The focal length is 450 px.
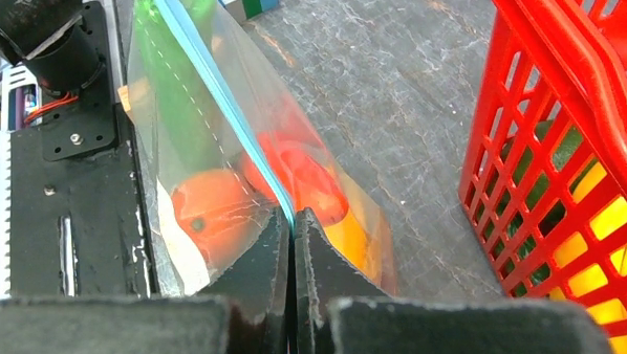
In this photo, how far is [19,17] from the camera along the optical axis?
0.331 m

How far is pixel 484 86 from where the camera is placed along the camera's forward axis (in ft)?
0.815

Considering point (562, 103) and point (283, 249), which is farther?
point (562, 103)

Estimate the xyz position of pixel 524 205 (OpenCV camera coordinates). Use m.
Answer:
(0.116, 0.016, 0.253)

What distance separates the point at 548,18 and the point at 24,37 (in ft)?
1.181

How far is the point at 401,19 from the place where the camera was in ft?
1.546

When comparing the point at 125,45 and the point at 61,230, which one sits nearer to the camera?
the point at 61,230

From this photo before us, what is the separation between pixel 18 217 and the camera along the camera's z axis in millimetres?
393

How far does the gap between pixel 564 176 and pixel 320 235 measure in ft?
0.444

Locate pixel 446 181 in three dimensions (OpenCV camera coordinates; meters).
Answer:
(0.113, 0.004, 0.389)

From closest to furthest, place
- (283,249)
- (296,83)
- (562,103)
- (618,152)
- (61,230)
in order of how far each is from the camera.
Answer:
(283,249)
(618,152)
(562,103)
(61,230)
(296,83)

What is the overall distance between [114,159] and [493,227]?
328 millimetres

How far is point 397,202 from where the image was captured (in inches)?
15.10

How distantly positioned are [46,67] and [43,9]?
71mm

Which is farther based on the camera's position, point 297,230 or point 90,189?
point 90,189

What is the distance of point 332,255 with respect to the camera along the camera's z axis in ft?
0.333

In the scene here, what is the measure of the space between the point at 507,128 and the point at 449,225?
14.8 cm

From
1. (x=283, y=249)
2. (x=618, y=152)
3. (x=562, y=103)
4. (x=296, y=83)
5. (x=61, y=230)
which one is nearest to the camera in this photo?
(x=283, y=249)

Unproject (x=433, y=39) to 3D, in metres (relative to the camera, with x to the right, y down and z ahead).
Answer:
(0.121, -0.139, 0.457)

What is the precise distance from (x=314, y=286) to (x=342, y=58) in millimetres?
395

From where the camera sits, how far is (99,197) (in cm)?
39.8

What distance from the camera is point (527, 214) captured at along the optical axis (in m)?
0.250

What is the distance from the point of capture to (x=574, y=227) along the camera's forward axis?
8.07 inches
